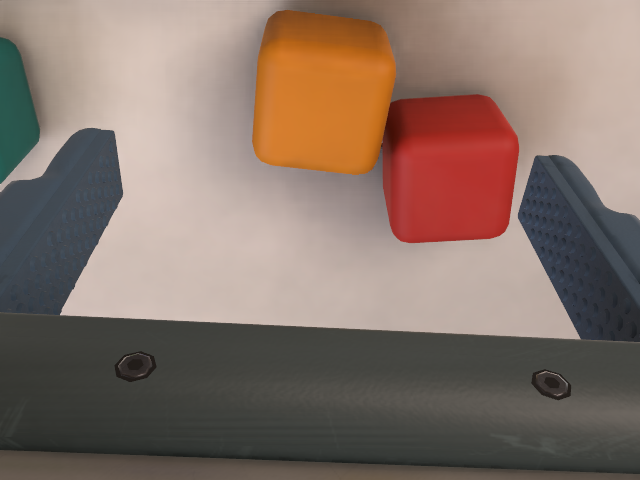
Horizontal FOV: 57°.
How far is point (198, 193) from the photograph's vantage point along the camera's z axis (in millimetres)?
279

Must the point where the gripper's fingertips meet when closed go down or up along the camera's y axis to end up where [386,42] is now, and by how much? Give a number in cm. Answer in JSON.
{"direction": "up", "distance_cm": 5.3}

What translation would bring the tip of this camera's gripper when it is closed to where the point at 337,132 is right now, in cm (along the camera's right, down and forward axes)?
(0.5, -2.0, 4.8)

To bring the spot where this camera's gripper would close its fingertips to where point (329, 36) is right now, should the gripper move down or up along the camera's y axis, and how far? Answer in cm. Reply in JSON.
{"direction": "up", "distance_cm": 5.2}

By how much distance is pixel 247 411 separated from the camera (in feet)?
0.218

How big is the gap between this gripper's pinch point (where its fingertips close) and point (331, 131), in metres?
0.052

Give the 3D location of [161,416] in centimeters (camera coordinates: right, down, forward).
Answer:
(-1.7, 1.9, 6.5)

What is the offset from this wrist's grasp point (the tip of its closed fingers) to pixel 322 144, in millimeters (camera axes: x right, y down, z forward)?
(-1, -16, 50)

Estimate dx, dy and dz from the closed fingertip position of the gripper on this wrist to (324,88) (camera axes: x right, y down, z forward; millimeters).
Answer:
(0, -33, 38)

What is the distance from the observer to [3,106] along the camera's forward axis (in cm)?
22.3

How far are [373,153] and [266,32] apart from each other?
0.188 feet

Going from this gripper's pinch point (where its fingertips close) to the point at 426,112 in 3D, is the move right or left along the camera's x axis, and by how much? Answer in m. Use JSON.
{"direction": "right", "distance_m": 0.040}

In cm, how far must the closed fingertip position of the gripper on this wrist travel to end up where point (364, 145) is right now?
5.5

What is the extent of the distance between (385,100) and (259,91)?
44 mm

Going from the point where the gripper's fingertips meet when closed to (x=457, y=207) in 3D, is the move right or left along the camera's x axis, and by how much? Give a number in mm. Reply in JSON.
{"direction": "right", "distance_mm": 51}

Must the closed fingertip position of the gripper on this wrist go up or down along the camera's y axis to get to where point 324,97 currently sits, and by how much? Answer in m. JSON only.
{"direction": "up", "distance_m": 0.031}

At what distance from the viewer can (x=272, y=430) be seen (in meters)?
0.065

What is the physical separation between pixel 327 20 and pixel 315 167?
5.5 cm

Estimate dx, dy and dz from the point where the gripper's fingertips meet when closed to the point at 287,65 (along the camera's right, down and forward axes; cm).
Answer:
(-1.2, -4.0, 3.4)

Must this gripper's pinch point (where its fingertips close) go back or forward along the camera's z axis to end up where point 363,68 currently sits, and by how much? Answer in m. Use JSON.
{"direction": "forward", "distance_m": 0.035}
